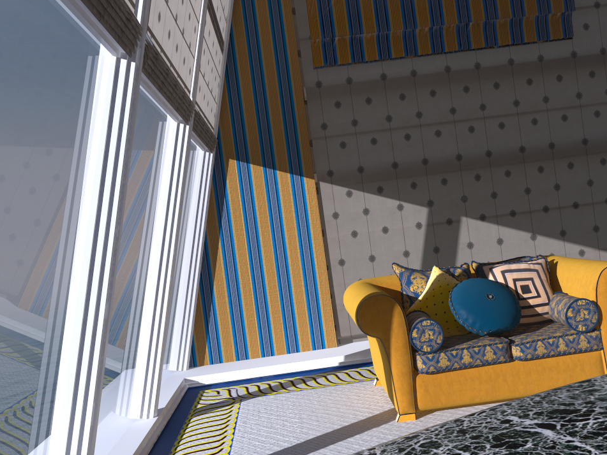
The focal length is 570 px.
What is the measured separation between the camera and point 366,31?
18.2 ft

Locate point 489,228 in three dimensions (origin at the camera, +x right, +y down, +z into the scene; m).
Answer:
(1.89, 0.01, 5.74)

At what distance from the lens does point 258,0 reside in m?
5.64

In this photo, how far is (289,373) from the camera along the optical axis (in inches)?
205

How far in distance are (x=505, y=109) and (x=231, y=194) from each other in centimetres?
291

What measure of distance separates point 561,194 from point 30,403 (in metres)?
21.6

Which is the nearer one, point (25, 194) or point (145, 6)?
point (145, 6)

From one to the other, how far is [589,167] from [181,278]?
845 cm

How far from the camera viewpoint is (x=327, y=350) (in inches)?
218

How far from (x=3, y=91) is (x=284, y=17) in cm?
2072

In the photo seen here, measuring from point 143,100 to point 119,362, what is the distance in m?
11.1

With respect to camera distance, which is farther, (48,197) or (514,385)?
(48,197)

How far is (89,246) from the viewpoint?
2.54m

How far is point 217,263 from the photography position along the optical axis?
559 cm

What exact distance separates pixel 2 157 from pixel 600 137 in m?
22.1

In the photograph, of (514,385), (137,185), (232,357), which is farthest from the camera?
(137,185)

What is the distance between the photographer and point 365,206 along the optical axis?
5.69 m

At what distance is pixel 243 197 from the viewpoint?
5.61m

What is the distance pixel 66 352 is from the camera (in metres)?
6.60

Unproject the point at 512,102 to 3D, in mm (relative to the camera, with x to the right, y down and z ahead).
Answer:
(2126, -1271, 5763)

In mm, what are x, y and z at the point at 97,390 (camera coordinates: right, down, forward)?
(-941, 747, 2592)

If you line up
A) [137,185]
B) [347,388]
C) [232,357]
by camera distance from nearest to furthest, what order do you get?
1. [347,388]
2. [232,357]
3. [137,185]

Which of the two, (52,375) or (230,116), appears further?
(52,375)
